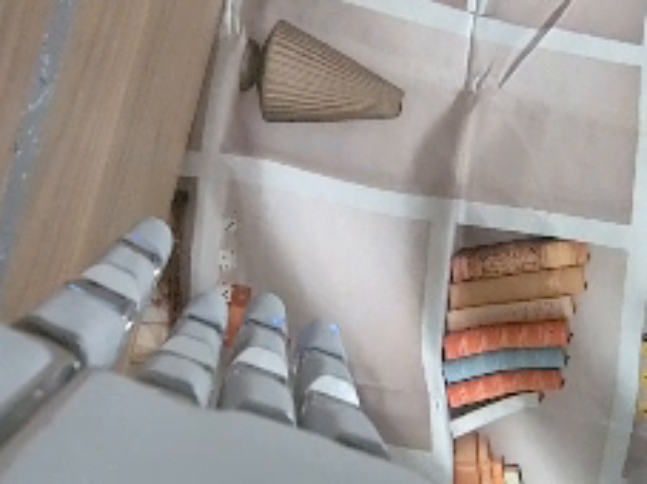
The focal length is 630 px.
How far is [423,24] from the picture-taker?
53.4cm

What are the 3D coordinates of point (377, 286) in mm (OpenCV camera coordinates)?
(44, 34, 516)

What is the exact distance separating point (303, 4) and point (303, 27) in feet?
0.056

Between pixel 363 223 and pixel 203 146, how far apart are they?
0.140 metres

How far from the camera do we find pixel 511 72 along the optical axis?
537 millimetres

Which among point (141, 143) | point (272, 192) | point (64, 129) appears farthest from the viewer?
point (272, 192)

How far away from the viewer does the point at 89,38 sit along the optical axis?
271 millimetres

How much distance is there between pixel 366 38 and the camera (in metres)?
0.527

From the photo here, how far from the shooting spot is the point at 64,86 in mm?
258

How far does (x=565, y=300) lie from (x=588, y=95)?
0.160 metres

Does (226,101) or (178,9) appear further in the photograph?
(226,101)

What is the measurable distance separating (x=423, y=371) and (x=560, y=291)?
124mm

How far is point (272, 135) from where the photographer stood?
507 millimetres

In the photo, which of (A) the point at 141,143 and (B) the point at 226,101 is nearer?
(A) the point at 141,143

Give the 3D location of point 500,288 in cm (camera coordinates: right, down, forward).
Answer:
(14.3, 3.6, 51.5)

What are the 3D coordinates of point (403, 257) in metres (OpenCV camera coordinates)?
(0.066, 0.013, 0.526)

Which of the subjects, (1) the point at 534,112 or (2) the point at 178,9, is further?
(1) the point at 534,112

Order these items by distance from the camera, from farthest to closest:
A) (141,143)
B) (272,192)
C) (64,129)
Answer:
1. (272,192)
2. (141,143)
3. (64,129)

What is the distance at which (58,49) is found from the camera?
0.806 feet

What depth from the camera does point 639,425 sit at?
1.640 ft

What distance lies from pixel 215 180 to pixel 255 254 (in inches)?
2.45

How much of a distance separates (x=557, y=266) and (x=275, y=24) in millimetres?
289

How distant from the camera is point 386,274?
521 millimetres
